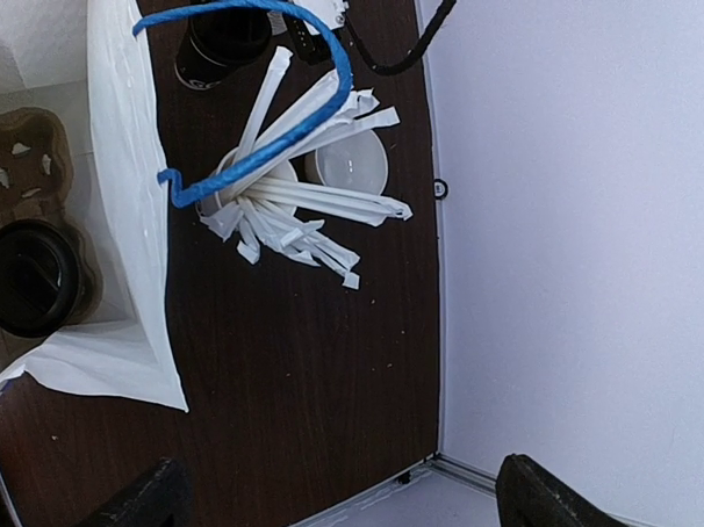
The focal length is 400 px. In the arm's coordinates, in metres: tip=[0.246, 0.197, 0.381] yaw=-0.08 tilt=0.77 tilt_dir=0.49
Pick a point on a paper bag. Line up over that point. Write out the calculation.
Paper bag: pixel (65, 57)
Going straight down, the gripper lands at: (126, 322)
Error right in the picture ≈ -0.083 m
Error up in the picture ≈ 0.249 m
Picture right, in the arm's axes = (cos(yaw), sin(yaw)) = (cos(-0.08), sin(-0.08)) = (0.997, -0.080)
Picture up, in the arm's axes = (-sin(yaw), cos(yaw)) = (0.080, 0.997)
Move = error right * picture right + error up * picture up = -0.083 * (0.997, -0.080) + 0.249 * (0.080, 0.997) = (-0.063, 0.255) m
Target = tip + move = (0.246, 0.197) + (-0.063, 0.255) = (0.183, 0.452) m
Distance to move = sqrt((-0.063)^2 + 0.255^2) = 0.263 m
Lined up to begin with (within 0.02 m)? 0.263 >= 0.02, so no
